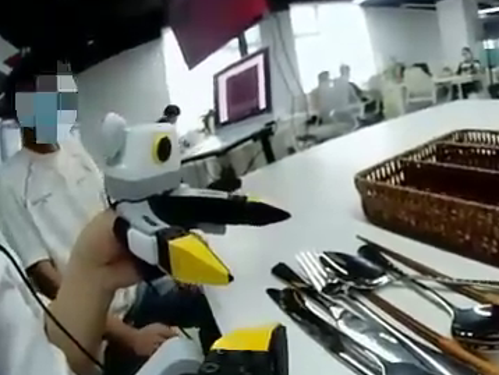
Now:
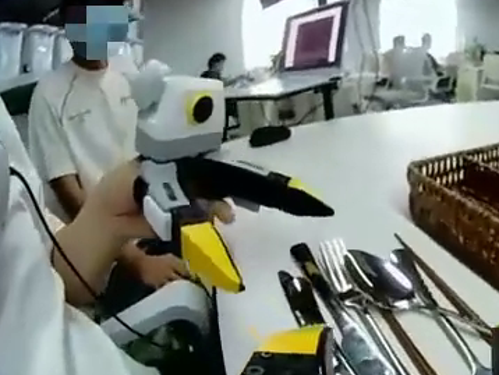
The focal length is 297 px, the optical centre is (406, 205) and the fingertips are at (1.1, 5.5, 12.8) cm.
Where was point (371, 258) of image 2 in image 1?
[342, 255]
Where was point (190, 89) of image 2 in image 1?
[151, 132]
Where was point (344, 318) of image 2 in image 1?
[333, 306]
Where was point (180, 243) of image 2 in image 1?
[168, 258]
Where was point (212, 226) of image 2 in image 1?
[195, 236]
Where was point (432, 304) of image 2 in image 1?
[401, 276]
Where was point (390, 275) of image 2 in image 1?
[362, 263]
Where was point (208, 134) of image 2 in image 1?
[170, 173]
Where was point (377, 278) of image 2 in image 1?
[350, 267]
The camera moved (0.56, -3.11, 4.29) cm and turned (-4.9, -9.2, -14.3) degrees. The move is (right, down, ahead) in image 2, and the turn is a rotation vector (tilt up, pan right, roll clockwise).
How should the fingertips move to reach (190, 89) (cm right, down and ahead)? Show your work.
Same point in image 1: (151, 132)
Lens distortion: too large to triangulate
Estimated depth ≈ 16.7 cm
Right of the camera ≈ -16.4 cm
Down from the camera ≈ -8.7 cm
From the fingertips = (right, down, depth) - fingertips = (-16.4, -8.7, 16.7) - (1.1, 5.5, 12.8) = (-17.5, -14.2, 3.9) cm
Between the fingers? no
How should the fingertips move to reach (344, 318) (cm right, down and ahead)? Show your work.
Same point in image 1: (333, 306)
Lens distortion: small
Without the rotation = (333, 306) rotated by (4.9, 9.2, 14.3) degrees = (364, 262)
Parallax in y = 262 - 318 = -56 px
Pixels from centre = 262 - 205 = 57 px
Depth = (focal length * move down - pixels from centre * move ahead) / parallax = (297 * (-3.11) - 57 * 4.29) / (-56) = (-923.67 - 244.53) / (-56) = -1168.2 / (-56) = 20.9 cm
Right of the camera ≈ -4.7 cm
Down from the camera ≈ 8.6 cm
From the fingertips = (right, down, depth) - fingertips = (-4.7, 8.6, 20.9) - (1.1, 5.5, 12.8) = (-5.8, 3.1, 8.1) cm
Between the fingers? no
